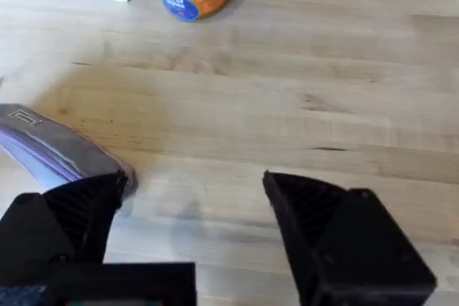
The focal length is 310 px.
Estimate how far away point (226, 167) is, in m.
0.449
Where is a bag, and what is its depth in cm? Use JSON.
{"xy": [56, 149], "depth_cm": 36.3}
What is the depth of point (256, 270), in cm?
41.4
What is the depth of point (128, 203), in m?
0.444
